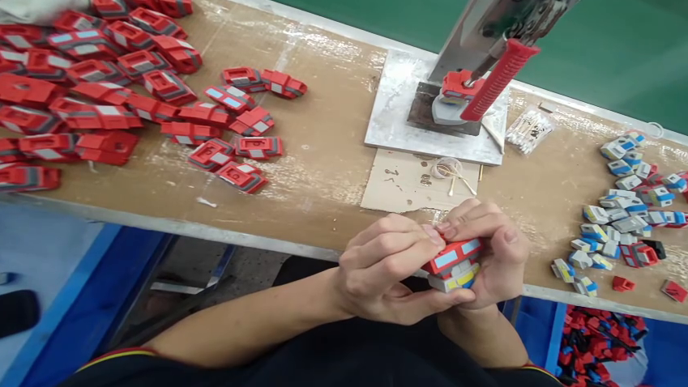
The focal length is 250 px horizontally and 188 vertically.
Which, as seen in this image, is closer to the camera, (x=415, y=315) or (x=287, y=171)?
(x=415, y=315)

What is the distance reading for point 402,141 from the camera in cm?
32.6

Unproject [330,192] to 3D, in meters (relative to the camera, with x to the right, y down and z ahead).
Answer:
(-0.015, -0.002, 0.344)

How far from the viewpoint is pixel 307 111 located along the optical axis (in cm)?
35.5

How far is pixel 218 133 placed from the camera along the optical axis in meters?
0.345

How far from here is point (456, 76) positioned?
0.808ft

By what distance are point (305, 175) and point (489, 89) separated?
25.0cm

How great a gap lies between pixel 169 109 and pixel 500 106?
1.388 feet

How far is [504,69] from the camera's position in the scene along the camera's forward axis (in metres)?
0.160

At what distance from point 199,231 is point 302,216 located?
0.380 feet

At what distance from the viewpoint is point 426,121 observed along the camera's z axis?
30.2cm

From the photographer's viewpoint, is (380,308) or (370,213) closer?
(380,308)

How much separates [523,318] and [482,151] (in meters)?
0.523

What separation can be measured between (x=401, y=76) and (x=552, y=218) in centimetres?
36.2

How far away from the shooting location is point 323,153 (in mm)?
351

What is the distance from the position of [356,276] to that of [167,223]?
0.905 feet

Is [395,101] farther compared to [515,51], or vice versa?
[395,101]

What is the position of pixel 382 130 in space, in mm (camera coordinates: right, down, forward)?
(51, -112, 330)

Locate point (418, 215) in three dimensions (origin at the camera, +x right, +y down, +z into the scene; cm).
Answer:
(10.1, 4.0, 33.5)

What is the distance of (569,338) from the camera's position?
1.605 feet

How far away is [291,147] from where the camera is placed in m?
0.355
